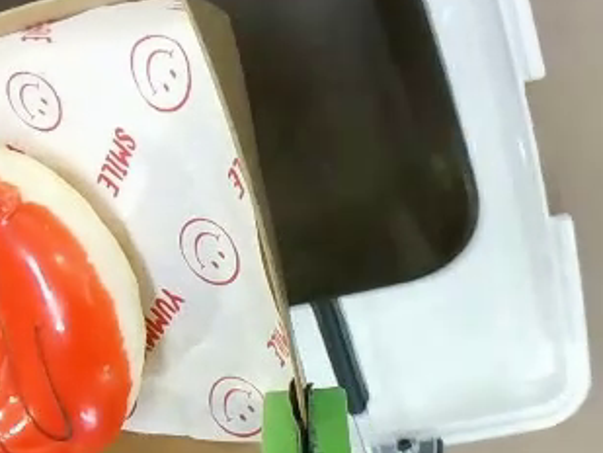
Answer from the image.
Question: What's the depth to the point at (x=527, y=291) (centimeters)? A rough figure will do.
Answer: 52 cm.

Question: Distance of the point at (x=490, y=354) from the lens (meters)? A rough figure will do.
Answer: 0.54 m.

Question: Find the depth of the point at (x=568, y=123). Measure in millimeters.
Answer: 467 mm.

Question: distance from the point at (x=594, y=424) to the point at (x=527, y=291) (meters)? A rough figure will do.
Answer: 0.16 m.

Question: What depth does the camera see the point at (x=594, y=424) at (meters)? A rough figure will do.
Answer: 0.57 m.

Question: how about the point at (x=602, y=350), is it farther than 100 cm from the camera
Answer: No.

